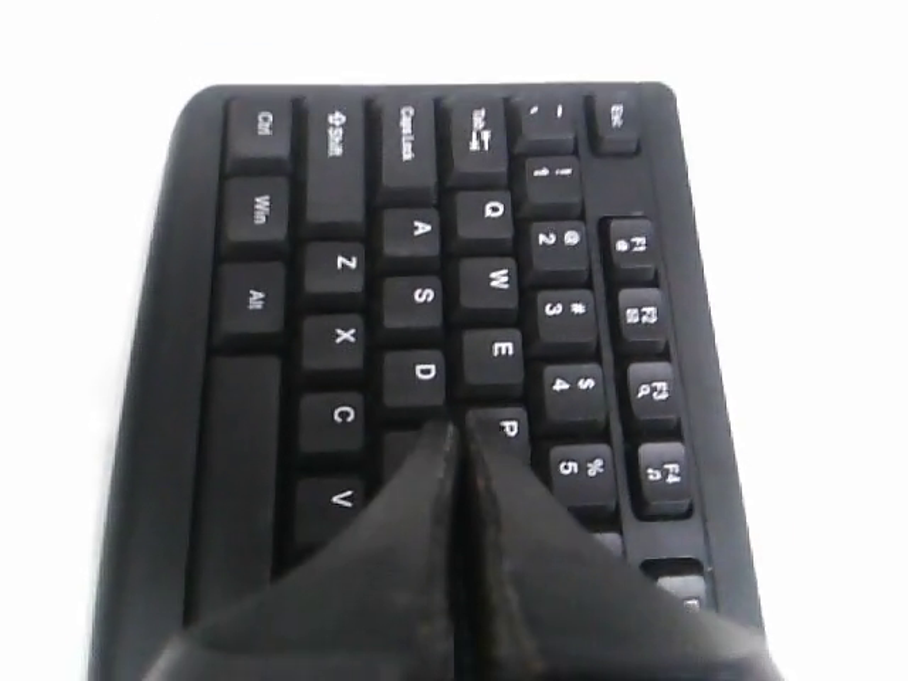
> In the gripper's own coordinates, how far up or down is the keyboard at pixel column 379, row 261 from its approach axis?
2.4 centimetres up.
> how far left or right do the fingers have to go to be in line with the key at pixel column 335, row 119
3.2 centimetres to the left.
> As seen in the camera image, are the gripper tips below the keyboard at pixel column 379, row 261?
Yes.
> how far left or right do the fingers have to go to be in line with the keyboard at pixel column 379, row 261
1.9 centimetres to the left.
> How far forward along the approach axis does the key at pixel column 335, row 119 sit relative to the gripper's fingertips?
9.2 centimetres.
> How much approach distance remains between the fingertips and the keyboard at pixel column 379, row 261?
6.8 centimetres.
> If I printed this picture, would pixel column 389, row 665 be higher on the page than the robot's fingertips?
No.
